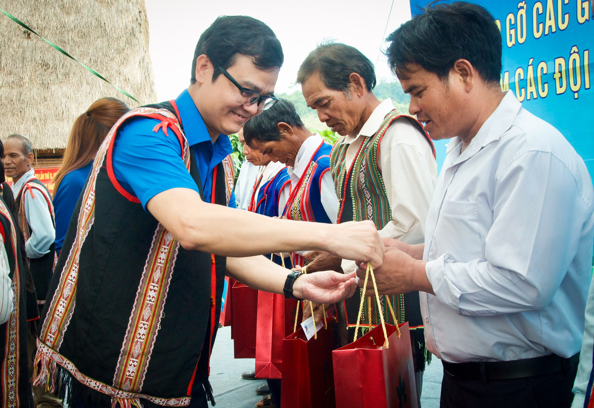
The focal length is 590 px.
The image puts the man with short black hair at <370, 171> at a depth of 1.48 meters.
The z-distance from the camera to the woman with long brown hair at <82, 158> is 2.02 meters.
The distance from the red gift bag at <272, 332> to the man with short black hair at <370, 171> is 0.51 meters.
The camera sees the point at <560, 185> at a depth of 0.97 meters.
